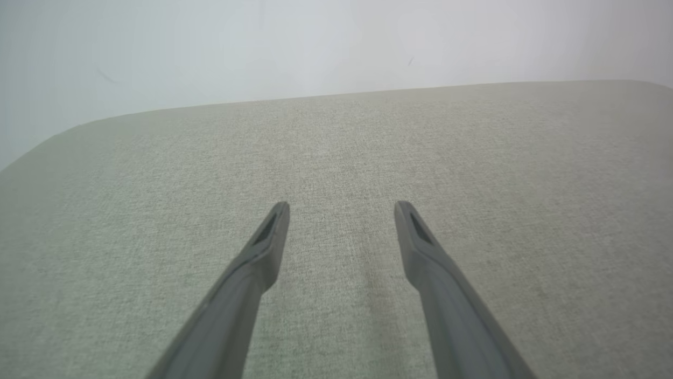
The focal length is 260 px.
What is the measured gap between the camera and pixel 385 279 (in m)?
0.15

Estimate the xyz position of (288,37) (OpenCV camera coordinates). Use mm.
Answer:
(-90, -289, 508)

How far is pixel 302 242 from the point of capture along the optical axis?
170 millimetres

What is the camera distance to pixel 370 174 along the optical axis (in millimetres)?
222

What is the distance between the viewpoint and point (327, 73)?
0.55 metres

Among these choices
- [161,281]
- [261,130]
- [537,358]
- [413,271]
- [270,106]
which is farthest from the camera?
[270,106]

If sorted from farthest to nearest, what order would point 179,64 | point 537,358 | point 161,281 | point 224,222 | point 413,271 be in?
point 179,64, point 224,222, point 161,281, point 537,358, point 413,271

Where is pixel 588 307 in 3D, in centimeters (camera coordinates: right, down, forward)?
(14.4, 6.7, 13.7)

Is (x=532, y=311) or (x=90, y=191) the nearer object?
(x=532, y=311)

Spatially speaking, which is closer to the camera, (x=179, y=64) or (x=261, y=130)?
(x=261, y=130)

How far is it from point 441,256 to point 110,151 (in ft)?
1.12

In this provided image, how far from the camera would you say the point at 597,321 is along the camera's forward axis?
0.13 m

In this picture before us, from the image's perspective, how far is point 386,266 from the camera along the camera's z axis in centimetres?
15.6

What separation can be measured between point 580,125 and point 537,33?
0.39 meters

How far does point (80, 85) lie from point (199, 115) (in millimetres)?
389

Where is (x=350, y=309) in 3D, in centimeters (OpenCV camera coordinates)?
(0.8, 6.5, 13.8)

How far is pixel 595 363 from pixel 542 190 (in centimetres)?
12.9

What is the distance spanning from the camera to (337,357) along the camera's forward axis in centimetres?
12.1

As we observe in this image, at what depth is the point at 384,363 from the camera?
0.12m

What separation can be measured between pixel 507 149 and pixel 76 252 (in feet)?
1.18

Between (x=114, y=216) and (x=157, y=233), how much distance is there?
0.05 metres

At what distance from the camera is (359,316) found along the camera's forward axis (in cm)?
13.5

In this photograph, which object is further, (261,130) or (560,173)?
(261,130)
